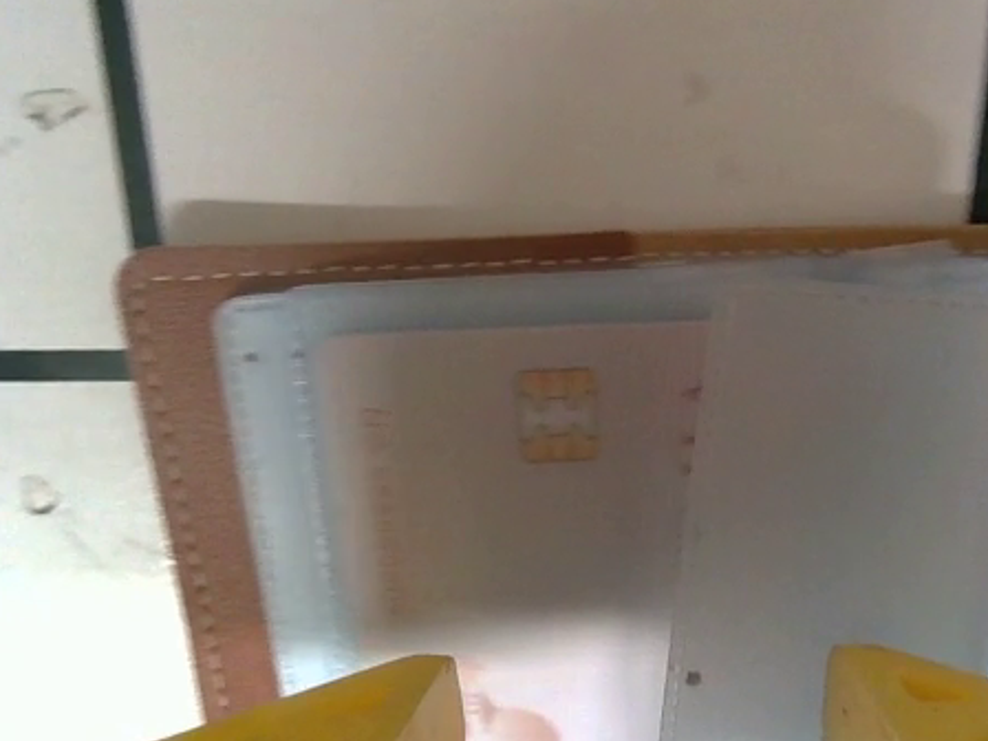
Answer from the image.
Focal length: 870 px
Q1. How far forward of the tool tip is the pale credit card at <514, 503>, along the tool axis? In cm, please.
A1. 1.7 cm

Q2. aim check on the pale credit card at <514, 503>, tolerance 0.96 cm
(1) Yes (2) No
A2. (2) No

